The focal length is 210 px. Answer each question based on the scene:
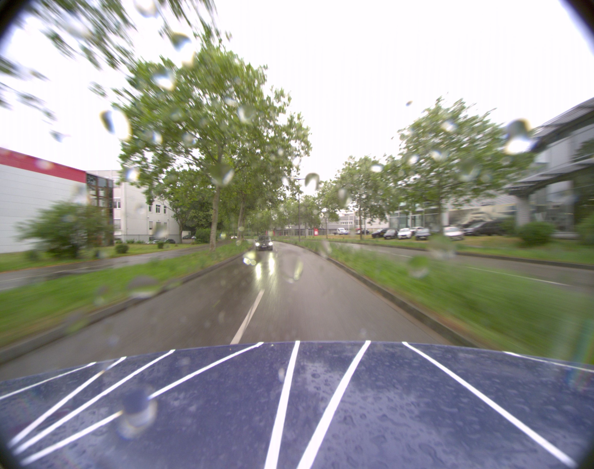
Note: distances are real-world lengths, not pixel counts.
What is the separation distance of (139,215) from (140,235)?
4.07 meters

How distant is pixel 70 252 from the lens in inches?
495

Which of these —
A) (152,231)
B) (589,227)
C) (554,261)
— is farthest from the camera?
(152,231)

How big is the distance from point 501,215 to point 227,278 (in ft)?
119

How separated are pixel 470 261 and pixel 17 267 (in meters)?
22.7

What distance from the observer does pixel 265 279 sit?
8006 mm

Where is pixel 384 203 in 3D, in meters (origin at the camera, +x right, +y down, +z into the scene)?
(12.78, -4.86, 30.78)

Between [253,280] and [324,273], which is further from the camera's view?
[324,273]

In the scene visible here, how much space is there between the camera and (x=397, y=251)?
17.3 metres

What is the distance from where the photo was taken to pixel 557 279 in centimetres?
672

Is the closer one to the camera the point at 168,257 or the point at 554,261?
the point at 554,261

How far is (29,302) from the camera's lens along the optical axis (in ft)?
17.0

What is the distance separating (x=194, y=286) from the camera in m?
7.50

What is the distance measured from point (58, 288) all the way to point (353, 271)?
9486 millimetres

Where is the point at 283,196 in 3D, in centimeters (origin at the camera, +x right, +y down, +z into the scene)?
(-262, -698, 3627)

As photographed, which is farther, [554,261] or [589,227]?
[589,227]

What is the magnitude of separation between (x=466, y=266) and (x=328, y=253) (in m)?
7.08

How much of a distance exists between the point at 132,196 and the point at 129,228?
6.30 metres

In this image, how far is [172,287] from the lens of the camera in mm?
6805

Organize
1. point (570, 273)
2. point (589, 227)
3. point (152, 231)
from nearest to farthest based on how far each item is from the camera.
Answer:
point (570, 273), point (589, 227), point (152, 231)

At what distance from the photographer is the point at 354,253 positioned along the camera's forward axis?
10.9 m

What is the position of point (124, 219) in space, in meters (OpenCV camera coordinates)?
(-32.56, -3.18, 39.17)

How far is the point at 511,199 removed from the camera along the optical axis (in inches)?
1065
